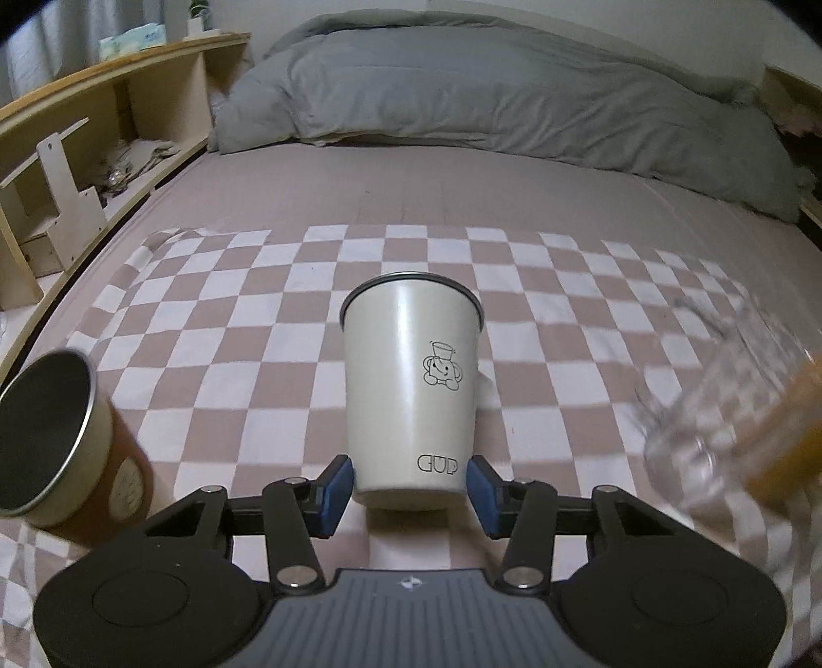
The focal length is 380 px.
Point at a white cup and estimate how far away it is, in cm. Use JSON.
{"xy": [412, 328], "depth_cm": 15.6}
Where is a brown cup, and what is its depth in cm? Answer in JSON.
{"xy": [92, 485], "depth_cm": 10.5}
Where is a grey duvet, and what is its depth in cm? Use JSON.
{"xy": [481, 82], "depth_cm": 69.8}
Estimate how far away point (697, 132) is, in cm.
72.5
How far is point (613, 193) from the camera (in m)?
0.676
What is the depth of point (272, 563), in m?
0.065
